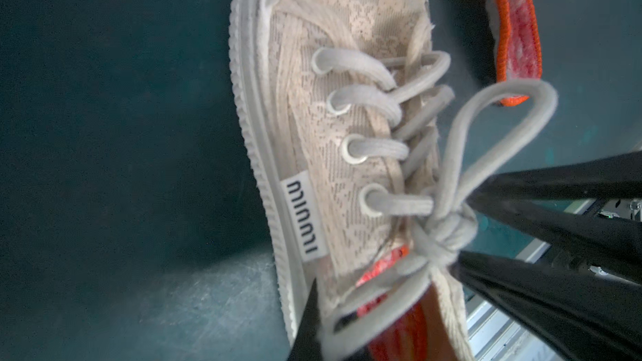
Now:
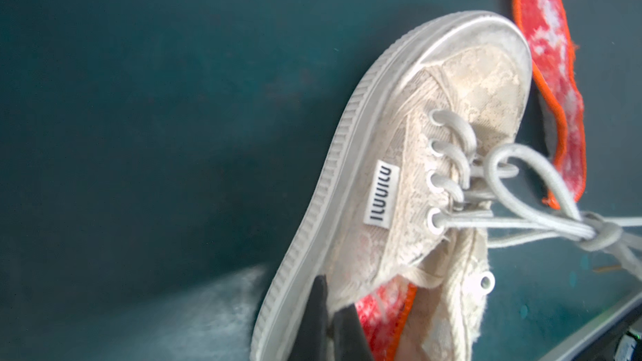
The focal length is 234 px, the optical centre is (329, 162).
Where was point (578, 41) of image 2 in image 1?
out of view
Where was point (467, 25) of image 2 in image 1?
out of view
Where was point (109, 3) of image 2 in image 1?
out of view
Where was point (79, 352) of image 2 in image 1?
out of view
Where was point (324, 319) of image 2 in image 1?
on the gripper
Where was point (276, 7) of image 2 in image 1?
out of view
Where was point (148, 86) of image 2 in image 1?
out of view
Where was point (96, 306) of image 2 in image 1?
out of view
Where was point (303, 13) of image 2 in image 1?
out of view
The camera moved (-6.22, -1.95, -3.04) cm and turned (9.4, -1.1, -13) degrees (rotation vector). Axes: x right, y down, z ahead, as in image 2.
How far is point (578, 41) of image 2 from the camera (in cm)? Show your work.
In image 1: out of view, so can't triangulate
Depth ≈ 25.3 cm
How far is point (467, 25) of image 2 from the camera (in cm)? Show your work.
In image 1: out of view, so can't triangulate
Depth ≈ 12.9 cm
